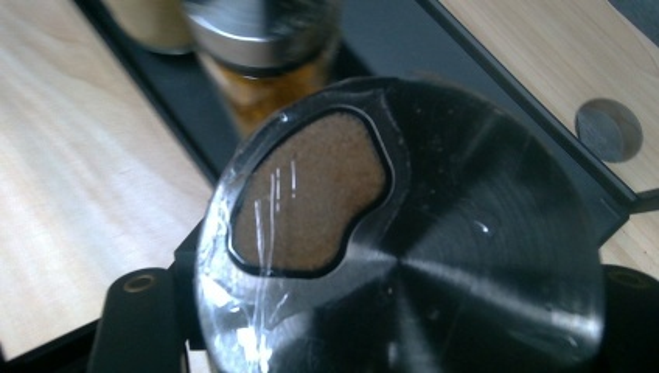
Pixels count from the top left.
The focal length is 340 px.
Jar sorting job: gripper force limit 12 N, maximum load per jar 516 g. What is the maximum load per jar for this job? The maximum load per jar is 516 g.
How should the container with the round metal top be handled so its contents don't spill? Keep it upright and grip gently.
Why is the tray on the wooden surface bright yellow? The tray isn't yellow; it is a dark grey or black colour.
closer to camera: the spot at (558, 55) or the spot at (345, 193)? spot at (345, 193)
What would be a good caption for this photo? A shiny round metal lid seen from above, with jars and a dark tray on a light wooden surface behind it.
